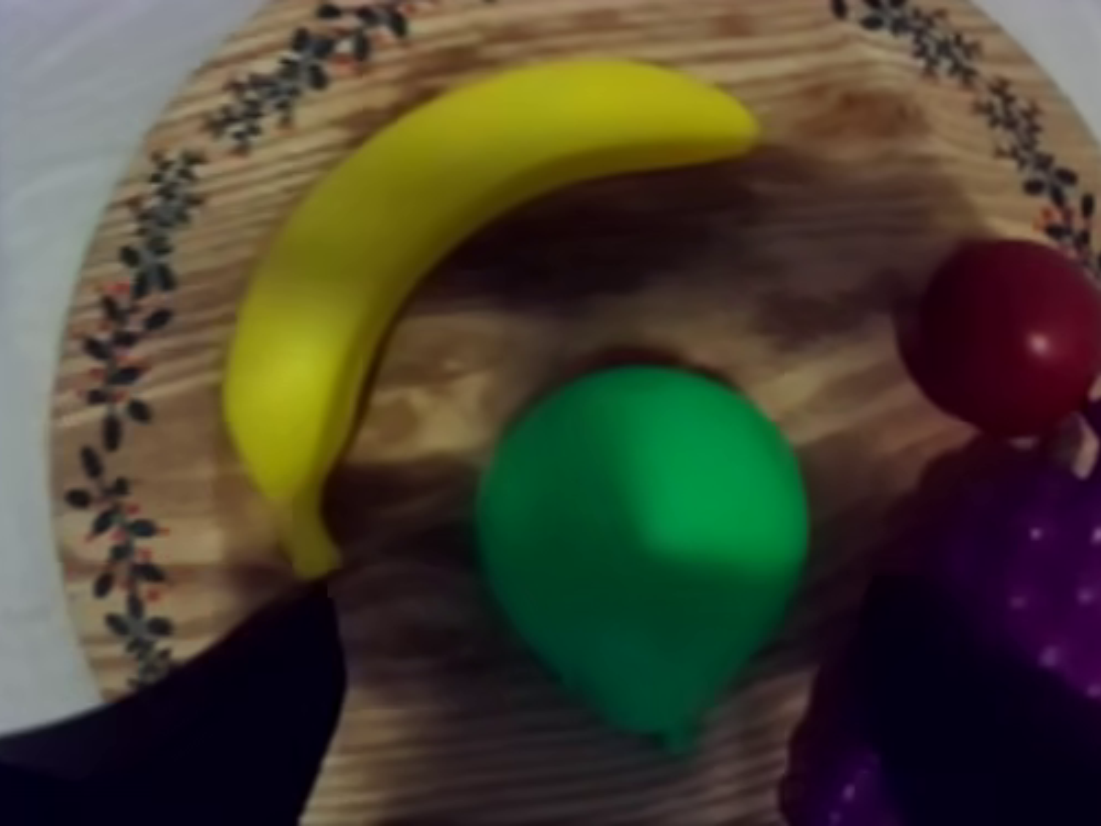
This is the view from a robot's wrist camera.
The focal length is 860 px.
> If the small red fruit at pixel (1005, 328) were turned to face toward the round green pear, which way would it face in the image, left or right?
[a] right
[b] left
[b] left
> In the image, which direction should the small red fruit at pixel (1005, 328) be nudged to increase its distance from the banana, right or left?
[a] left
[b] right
[b] right
